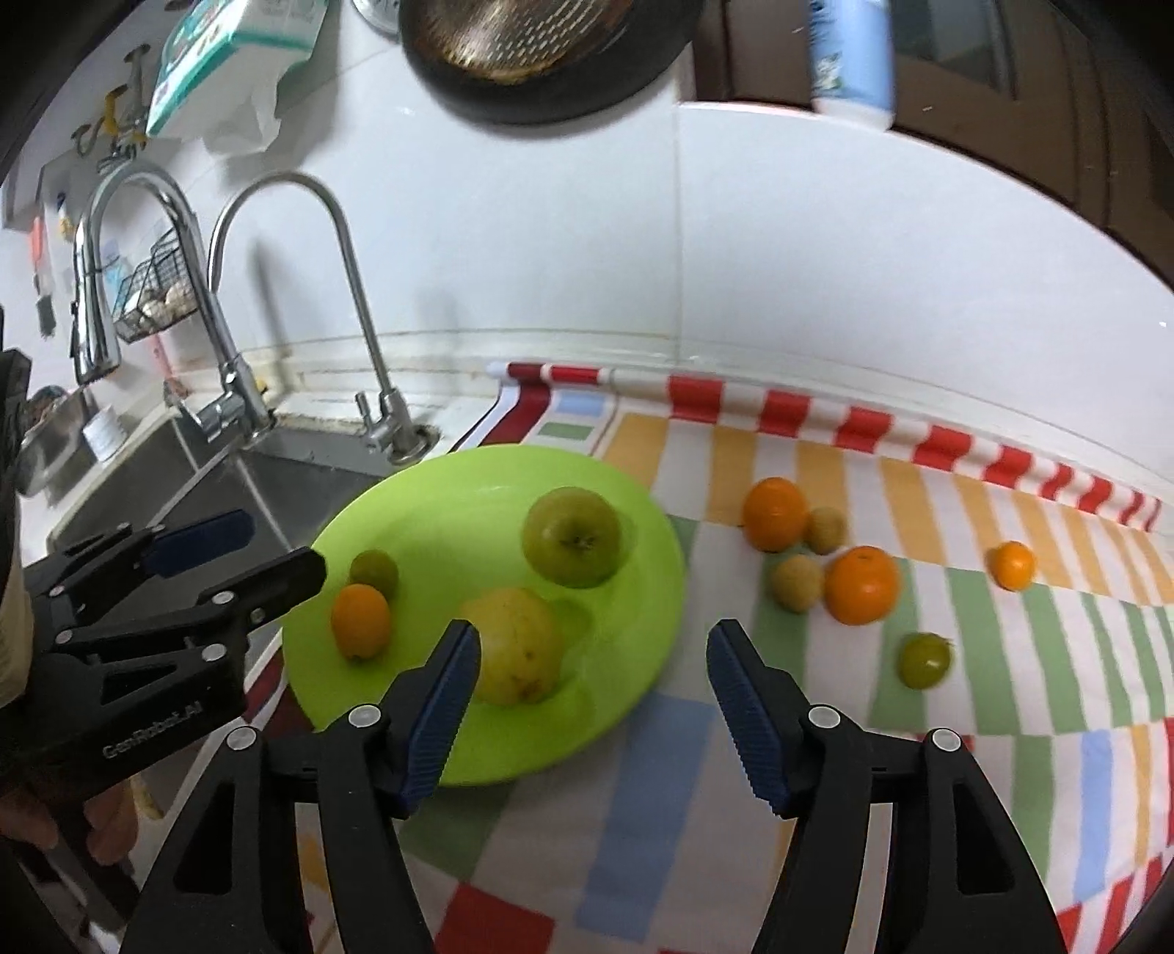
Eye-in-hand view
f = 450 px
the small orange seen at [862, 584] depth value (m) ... 0.190
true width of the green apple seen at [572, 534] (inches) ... 1.9
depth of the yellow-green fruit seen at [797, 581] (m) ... 0.208
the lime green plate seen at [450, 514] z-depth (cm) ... 28.1
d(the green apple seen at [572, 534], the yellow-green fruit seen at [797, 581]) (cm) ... 11.4
